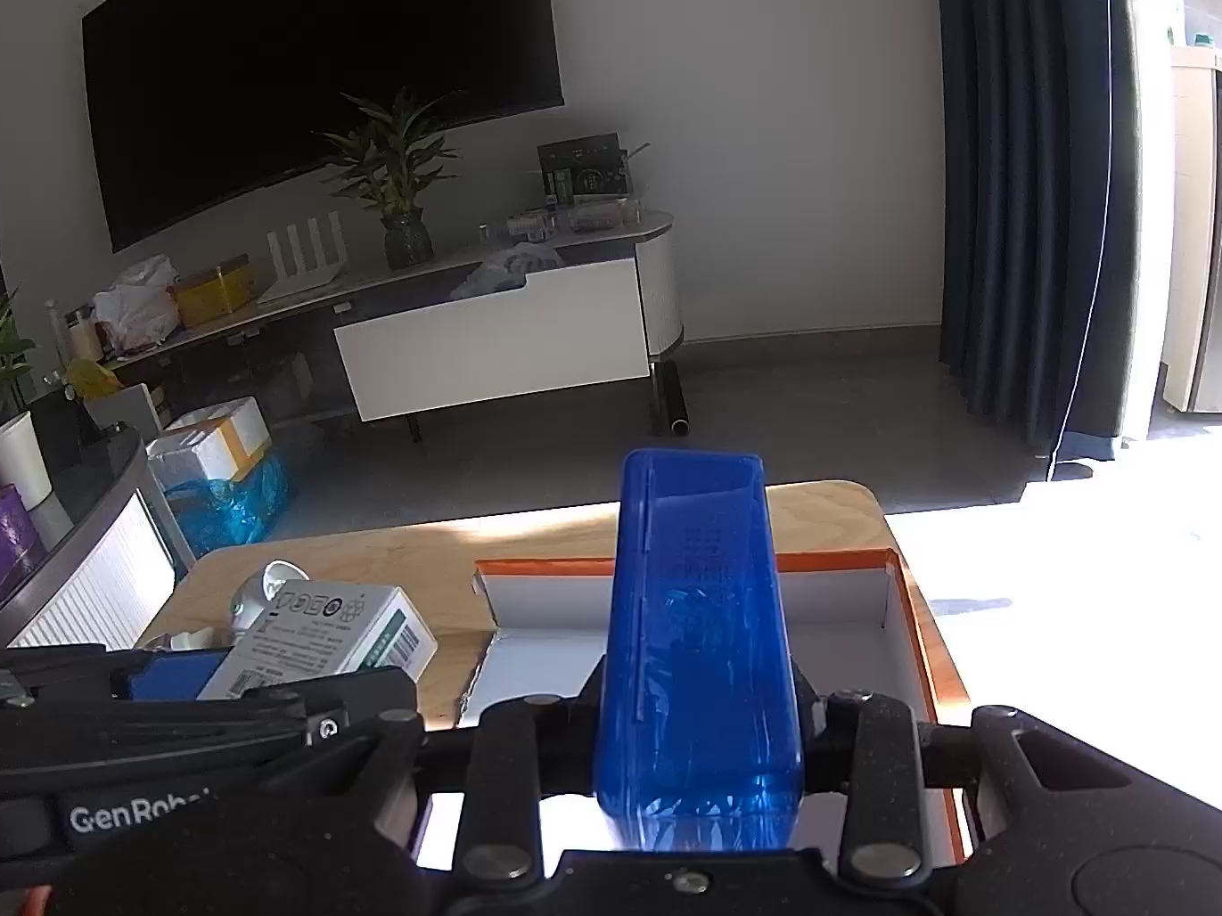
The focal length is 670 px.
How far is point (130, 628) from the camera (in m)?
0.559
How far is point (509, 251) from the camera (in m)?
1.133
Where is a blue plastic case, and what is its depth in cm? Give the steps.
Pixel: (695, 643)
Endpoints: (607, 645), (791, 658)
Span in the image = √((791 - 607)² + (658 - 645)²) = 184 px
True span ≈ 2.9 cm
Depth = focal length × true span / span in the image = 670 × 2.9 / 184 = 10.6 cm
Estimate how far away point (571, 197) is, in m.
1.322
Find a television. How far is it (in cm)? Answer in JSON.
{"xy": [322, 54], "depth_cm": 105.9}
